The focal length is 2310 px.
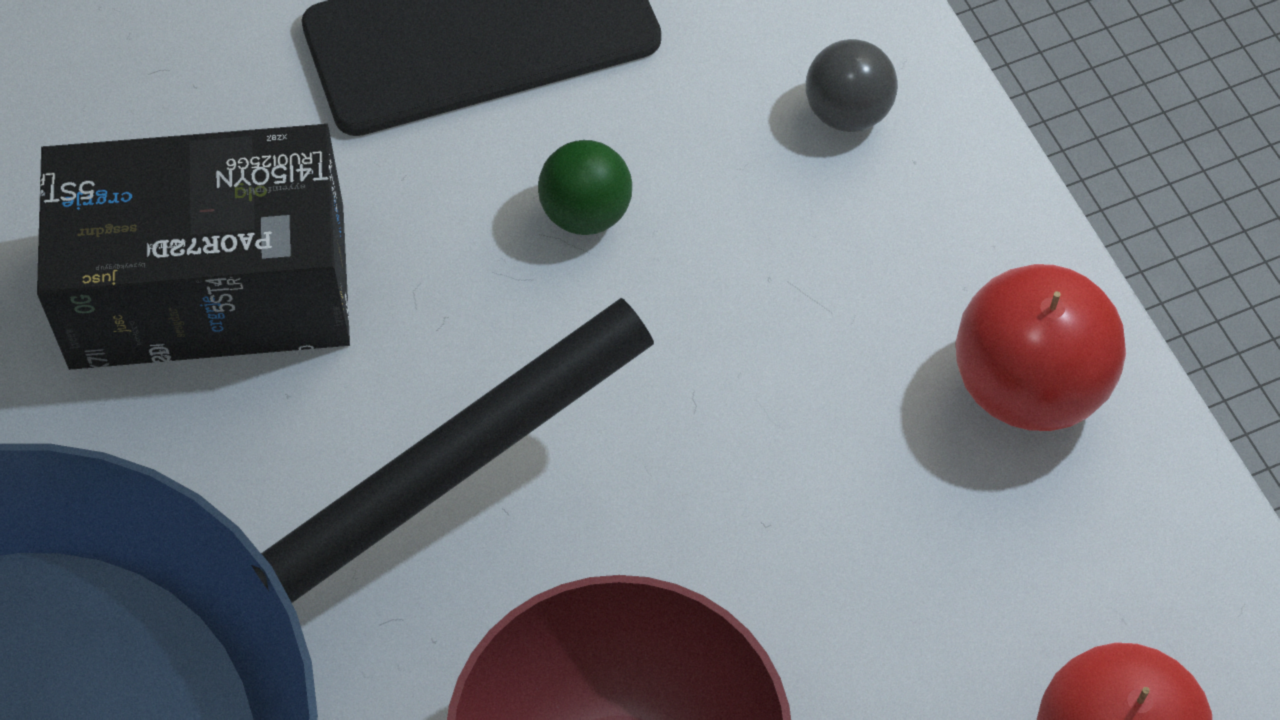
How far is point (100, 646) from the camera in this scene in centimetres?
88.4

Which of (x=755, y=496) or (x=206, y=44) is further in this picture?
(x=206, y=44)

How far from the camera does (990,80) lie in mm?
1025

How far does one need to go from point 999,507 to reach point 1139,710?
0.127 m

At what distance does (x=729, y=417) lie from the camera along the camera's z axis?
0.940m

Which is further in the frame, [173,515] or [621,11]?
[621,11]

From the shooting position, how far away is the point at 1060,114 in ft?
6.600

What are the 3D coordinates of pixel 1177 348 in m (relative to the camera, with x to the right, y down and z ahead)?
(0.441, -0.009, 1.896)

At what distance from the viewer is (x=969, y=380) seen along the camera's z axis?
91.4 cm

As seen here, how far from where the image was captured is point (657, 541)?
91.2 cm

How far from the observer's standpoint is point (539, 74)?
101.5 centimetres

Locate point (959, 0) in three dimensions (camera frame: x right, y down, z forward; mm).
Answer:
(286, -322, 2073)

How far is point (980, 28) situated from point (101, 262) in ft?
4.233

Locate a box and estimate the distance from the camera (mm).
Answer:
(193, 246), 906 mm

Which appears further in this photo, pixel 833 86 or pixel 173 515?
pixel 833 86

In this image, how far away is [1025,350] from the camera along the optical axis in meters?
0.891

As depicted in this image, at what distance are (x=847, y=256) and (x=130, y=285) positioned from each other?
11.70 inches

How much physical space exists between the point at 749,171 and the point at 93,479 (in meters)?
0.309
